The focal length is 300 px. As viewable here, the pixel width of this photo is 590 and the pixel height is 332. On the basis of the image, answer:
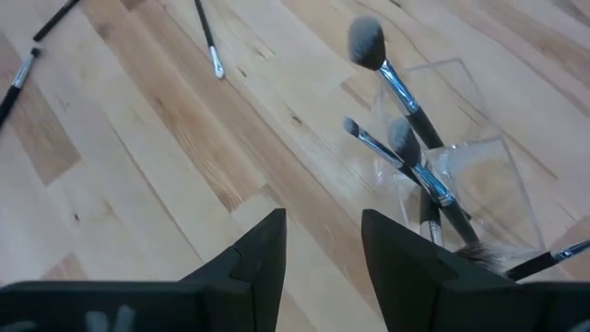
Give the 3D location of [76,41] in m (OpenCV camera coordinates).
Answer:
(-0.247, -0.142, 0.333)

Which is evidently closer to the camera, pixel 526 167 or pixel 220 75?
pixel 526 167

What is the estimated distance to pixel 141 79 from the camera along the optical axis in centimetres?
31.0

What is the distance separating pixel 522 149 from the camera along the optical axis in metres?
0.245

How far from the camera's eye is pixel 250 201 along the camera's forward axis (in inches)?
10.41

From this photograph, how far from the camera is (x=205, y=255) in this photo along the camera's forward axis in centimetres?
25.8

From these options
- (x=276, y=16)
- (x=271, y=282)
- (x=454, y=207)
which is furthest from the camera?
(x=276, y=16)

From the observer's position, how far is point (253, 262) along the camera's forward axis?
0.066m

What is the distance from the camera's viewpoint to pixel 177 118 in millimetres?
293

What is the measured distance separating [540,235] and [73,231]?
1.321 ft

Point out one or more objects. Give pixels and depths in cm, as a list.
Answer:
- holder (461, 185): 24.4 cm

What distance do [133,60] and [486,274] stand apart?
360 millimetres

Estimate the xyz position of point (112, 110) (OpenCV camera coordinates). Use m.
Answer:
(-0.188, -0.059, 0.305)

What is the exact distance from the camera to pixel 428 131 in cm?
19.8

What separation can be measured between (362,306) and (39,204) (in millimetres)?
318

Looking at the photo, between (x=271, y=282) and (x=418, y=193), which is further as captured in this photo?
(x=418, y=193)

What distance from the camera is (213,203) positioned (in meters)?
0.268

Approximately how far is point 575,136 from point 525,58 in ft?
0.258
